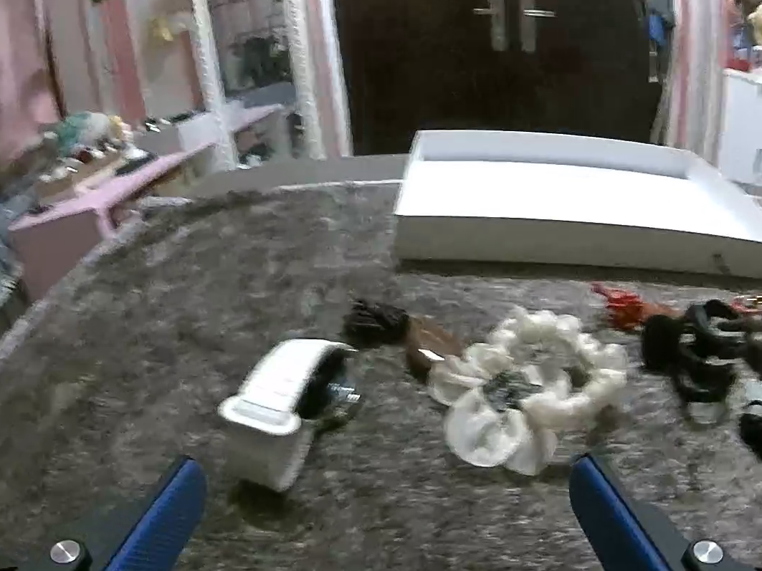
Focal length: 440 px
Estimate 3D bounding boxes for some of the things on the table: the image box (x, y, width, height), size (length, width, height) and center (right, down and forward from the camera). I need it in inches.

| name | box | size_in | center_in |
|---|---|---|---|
| white wristwatch | [219, 339, 135, 153] | [3.1, 1.0, 1.4] | [-1.4, 1.8, 7.0] |
| white flower scrunchie | [429, 307, 198, 169] | [3.1, 2.3, 1.2] | [2.4, 1.6, 6.9] |

